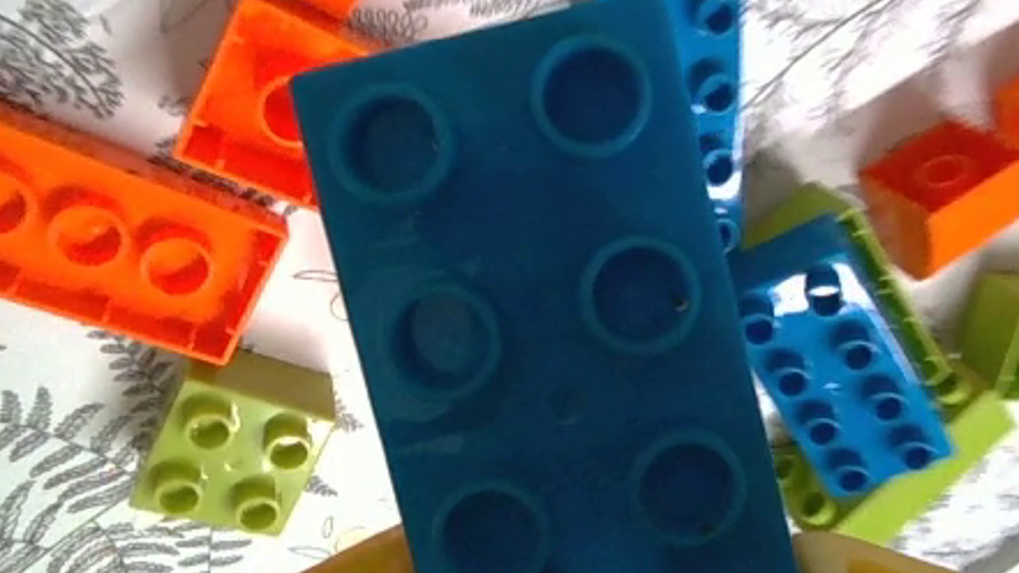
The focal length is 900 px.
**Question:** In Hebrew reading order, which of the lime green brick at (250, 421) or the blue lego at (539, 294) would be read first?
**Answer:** the blue lego

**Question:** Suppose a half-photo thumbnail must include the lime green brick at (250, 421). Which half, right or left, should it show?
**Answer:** left

